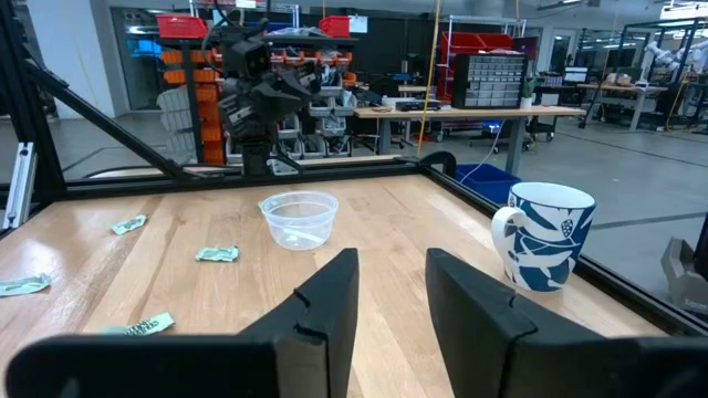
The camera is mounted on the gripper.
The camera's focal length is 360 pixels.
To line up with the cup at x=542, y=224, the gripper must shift right.
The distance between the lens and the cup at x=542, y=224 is 36 centimetres.
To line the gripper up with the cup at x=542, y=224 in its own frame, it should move 18 centimetres to the right and 9 centimetres down.
